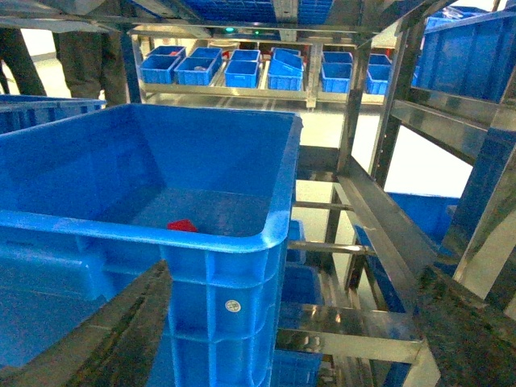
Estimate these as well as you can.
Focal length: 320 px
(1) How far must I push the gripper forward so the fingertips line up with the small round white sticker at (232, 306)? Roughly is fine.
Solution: About 0.07 meters.
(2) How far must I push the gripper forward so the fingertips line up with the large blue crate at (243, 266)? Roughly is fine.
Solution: About 0.07 meters.
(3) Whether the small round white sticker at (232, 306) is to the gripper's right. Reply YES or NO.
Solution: NO.
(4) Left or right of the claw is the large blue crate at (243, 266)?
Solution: Left.
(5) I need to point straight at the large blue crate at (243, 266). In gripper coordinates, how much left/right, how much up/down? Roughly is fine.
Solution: Left: 0.02 meters, down: 0.06 meters.
